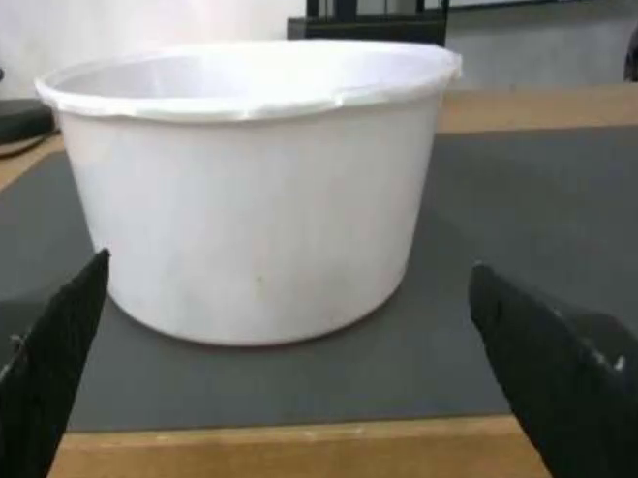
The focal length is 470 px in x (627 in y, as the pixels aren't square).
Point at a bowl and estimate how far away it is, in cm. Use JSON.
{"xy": [252, 190], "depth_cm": 19.8}
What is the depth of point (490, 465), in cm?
19.4
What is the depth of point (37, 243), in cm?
34.2
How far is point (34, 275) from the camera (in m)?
0.299
